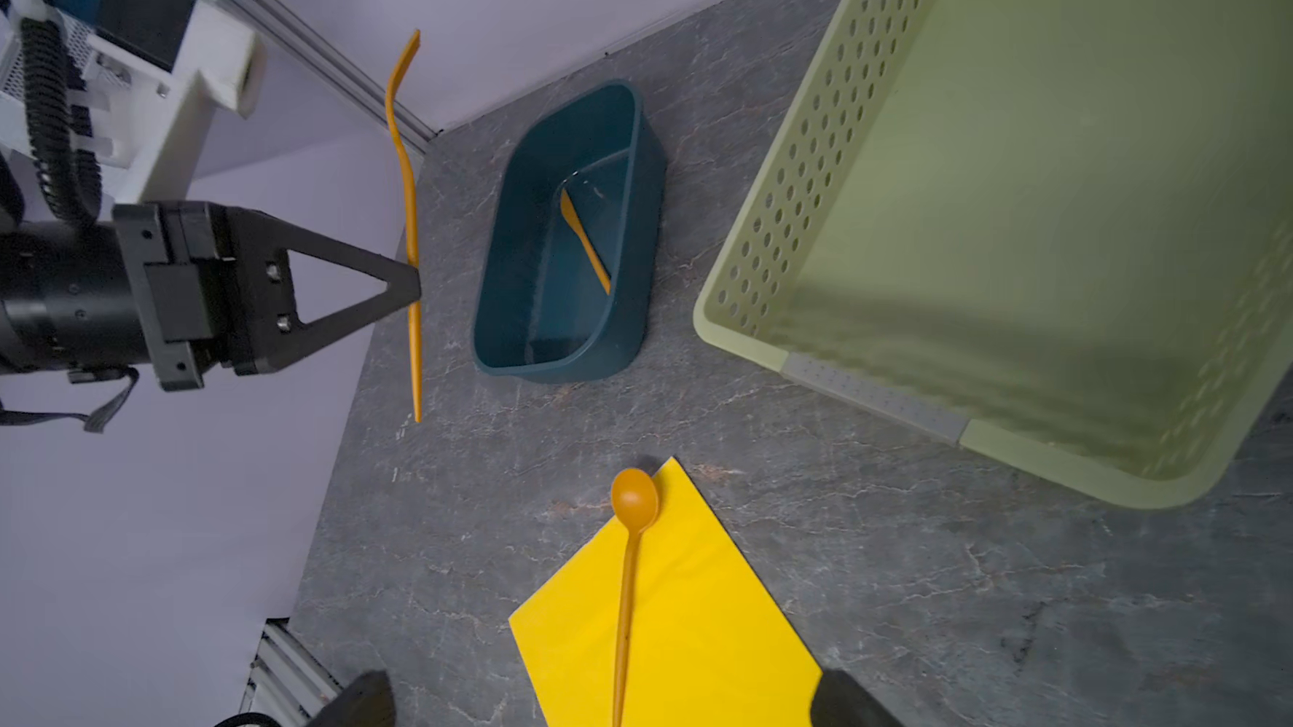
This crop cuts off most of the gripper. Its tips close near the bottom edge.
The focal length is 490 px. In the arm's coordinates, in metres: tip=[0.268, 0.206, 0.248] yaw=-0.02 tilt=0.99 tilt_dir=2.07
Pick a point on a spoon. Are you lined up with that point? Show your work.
Spoon: at (634, 490)
Spot straight below the gripper: (853, 639)
Gap right in the image ≈ -0.127 m
Gap up in the image ≈ 0.092 m
Image right, in the arm's axes = (cos(yaw), sin(yaw)) = (cos(-0.02), sin(-0.02)) = (1.000, -0.020)
Image up, in the arm's axes = (-sin(yaw), cos(yaw)) = (0.020, 1.000)
Move = gap right * image right + gap up * image up = -0.127 * (1.000, -0.020) + 0.092 * (0.020, 1.000) = (-0.125, 0.095) m
Target = tip + move = (0.268, 0.206) + (-0.125, 0.095) = (0.143, 0.301) m
Distance to move = sqrt((-0.125)^2 + 0.095^2) = 0.157 m
Lined up (within 0.02 m)? 0.157 >= 0.02, so no
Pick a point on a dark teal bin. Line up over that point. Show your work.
Dark teal bin: at (552, 332)
Spot straight below the gripper: (853, 639)
Gap right in the image ≈ -0.225 m
Gap up in the image ≈ 0.254 m
Image right, in the arm's axes = (cos(yaw), sin(yaw)) = (cos(-0.02), sin(-0.02)) = (1.000, -0.020)
Image up, in the arm's axes = (-sin(yaw), cos(yaw)) = (0.020, 1.000)
Move = gap right * image right + gap up * image up = -0.225 * (1.000, -0.020) + 0.254 * (0.020, 1.000) = (-0.220, 0.259) m
Target = tip + move = (0.268, 0.206) + (-0.220, 0.259) = (0.048, 0.465) m
Distance to move = sqrt((-0.220)^2 + 0.259^2) = 0.340 m
Lined up before the move (within 0.02 m)? 0.340 >= 0.02, so no
